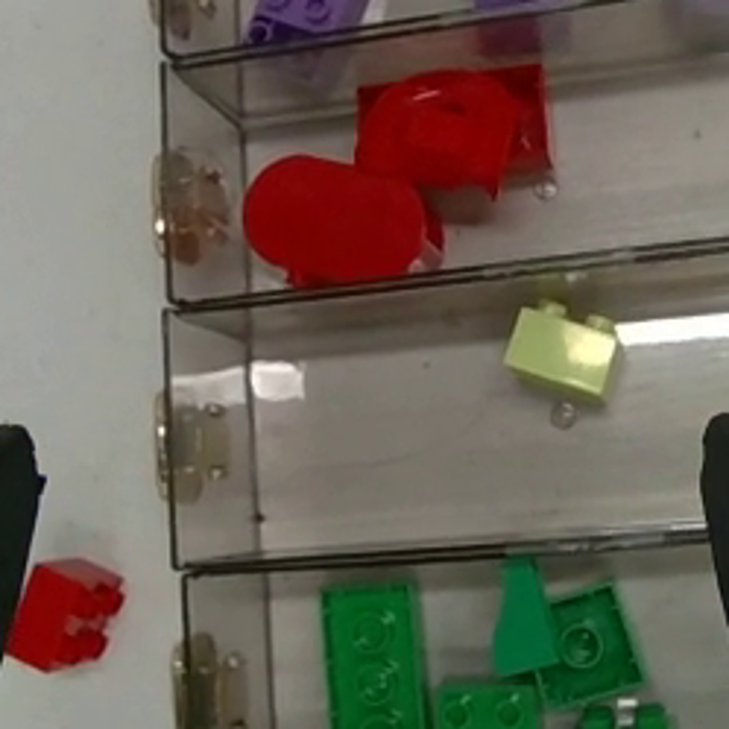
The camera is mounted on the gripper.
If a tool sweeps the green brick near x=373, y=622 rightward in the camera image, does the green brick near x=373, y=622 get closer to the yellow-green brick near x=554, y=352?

yes

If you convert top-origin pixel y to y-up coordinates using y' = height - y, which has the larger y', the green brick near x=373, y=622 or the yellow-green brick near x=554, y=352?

the yellow-green brick

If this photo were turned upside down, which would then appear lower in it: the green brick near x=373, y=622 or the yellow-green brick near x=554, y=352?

the yellow-green brick

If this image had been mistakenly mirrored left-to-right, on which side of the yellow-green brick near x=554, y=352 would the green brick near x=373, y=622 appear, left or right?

right

